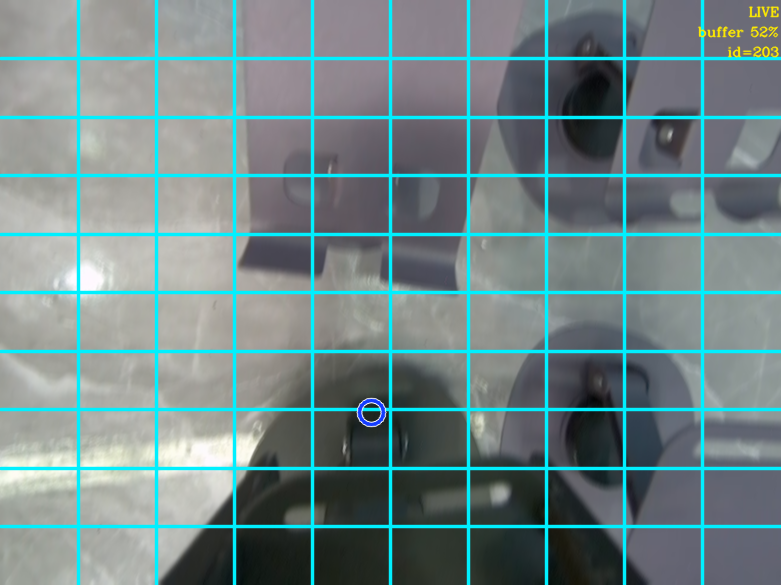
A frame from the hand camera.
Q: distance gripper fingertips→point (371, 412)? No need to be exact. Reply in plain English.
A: Approximately 58 mm.
